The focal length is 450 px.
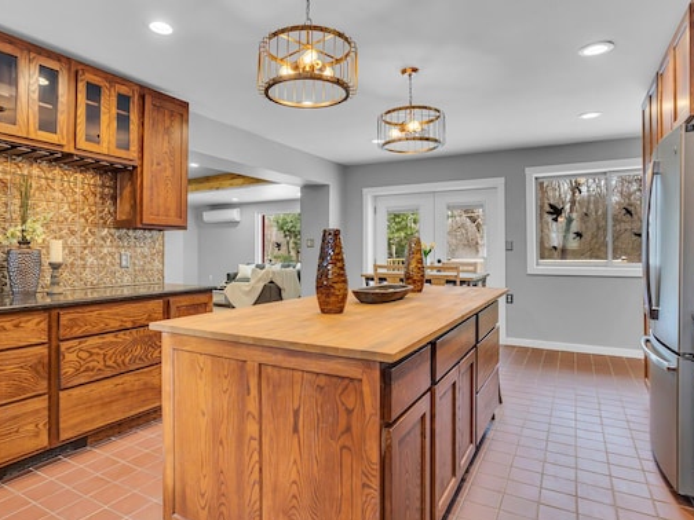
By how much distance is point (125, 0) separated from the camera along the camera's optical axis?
212 centimetres

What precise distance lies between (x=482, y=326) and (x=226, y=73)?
2.32 metres

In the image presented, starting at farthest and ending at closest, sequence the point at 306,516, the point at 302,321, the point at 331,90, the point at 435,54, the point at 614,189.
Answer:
the point at 614,189
the point at 331,90
the point at 435,54
the point at 302,321
the point at 306,516

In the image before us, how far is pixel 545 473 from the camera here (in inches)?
94.8

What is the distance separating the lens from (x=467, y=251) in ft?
19.5

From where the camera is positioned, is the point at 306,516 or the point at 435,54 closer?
the point at 306,516

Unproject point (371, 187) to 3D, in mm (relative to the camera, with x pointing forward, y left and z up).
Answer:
(6351, -323, 1010)

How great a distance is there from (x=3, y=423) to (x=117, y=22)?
211cm

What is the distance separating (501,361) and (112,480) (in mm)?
3783

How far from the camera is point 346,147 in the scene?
210 inches

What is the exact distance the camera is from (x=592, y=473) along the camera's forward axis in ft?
7.96

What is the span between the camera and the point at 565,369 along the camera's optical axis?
449 cm

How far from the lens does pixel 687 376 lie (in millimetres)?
2111

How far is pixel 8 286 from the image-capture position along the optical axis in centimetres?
262

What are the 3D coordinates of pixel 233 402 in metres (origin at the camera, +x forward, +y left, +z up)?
(1.53, 0.39, -0.48)

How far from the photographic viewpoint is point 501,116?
417cm

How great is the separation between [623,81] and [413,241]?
2060 mm

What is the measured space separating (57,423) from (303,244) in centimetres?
411

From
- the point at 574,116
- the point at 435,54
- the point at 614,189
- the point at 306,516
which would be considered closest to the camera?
the point at 306,516

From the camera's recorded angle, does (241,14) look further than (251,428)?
Yes

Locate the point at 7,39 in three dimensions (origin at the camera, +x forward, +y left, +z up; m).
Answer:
(2.35, 1.86, 1.21)

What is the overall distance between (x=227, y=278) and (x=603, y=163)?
7111mm

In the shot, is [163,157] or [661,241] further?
[163,157]
